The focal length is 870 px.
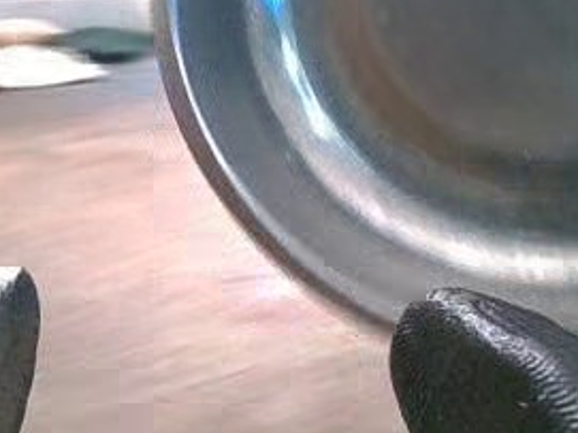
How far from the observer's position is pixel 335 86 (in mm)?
194

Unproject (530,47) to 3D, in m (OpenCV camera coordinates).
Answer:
(0.049, -0.035, 0.187)

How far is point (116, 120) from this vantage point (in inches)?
17.60

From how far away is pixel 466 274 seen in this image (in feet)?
0.616

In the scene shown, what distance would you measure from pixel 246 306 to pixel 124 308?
0.035m

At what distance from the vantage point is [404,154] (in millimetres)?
194

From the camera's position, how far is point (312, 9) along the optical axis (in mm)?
192

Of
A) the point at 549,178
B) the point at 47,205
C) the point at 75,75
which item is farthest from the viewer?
the point at 75,75

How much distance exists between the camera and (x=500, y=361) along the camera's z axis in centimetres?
8.2

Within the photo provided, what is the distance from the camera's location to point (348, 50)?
193 mm

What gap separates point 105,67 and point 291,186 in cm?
42.3

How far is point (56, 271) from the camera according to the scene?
272 millimetres

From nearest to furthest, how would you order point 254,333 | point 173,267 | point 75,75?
point 254,333
point 173,267
point 75,75

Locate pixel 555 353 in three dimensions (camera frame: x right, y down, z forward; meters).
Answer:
(0.023, 0.012, 0.080)

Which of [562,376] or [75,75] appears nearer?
[562,376]

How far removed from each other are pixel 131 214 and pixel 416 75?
15.6cm

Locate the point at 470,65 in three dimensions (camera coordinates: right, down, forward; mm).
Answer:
(38, -32, 190)

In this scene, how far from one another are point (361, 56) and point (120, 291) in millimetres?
110

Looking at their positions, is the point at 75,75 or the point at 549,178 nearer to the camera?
the point at 549,178

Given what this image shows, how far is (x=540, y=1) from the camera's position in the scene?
18.5 centimetres

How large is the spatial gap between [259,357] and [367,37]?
0.084 m

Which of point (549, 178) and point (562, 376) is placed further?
point (549, 178)

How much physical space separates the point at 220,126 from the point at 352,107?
0.031 meters
